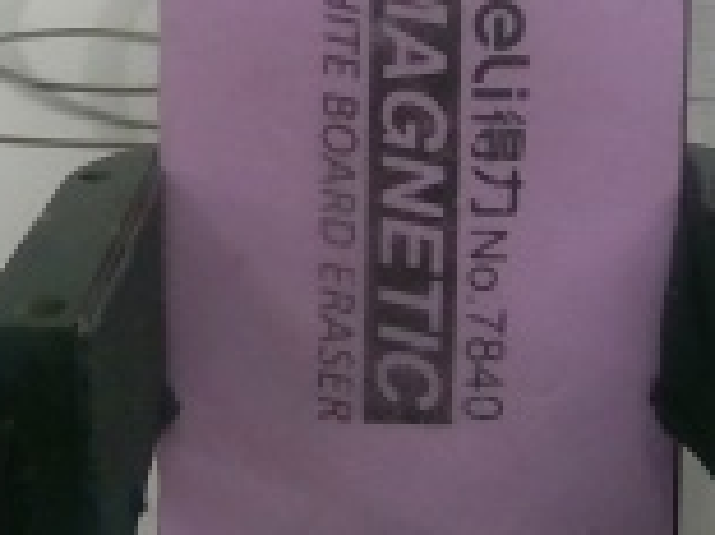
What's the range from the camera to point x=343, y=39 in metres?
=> 0.085 m.
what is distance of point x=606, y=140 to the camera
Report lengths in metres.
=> 0.086 m.
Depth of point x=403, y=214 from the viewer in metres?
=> 0.087 m.
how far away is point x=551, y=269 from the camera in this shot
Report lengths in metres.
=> 0.088 m.
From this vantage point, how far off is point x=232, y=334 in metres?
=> 0.091 m.
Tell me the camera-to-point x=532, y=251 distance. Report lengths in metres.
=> 0.088 m.
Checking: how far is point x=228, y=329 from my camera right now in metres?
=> 0.091 m.
